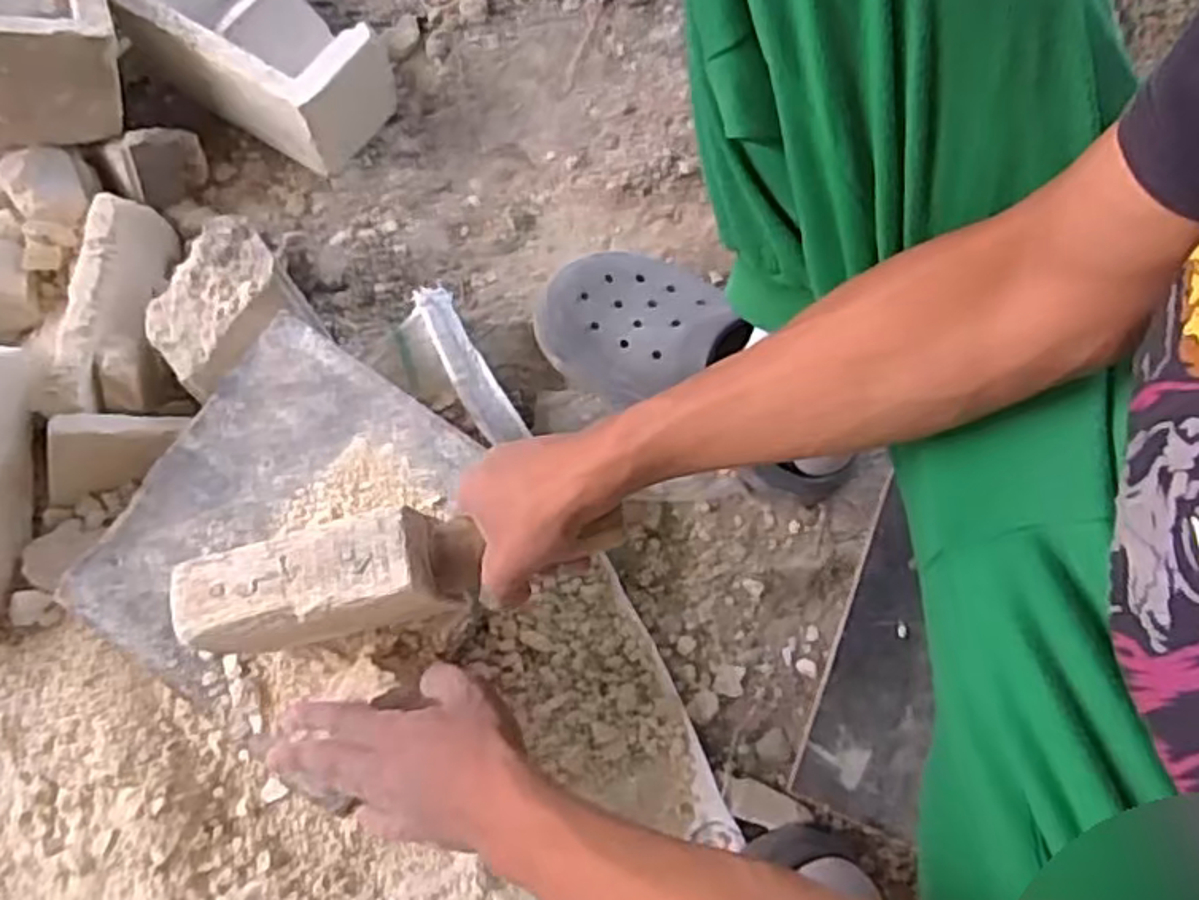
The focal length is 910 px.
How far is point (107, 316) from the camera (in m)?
0.68
